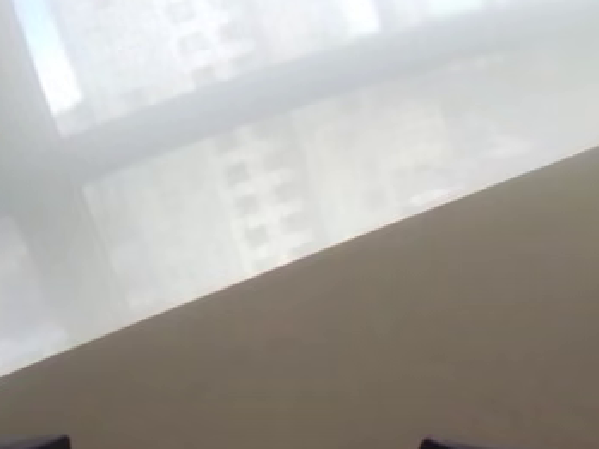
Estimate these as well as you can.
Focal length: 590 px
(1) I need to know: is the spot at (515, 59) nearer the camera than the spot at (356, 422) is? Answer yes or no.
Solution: no
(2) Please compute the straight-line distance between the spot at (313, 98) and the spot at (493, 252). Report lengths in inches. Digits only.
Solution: 14.0
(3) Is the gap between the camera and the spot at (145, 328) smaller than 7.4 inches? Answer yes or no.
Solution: no
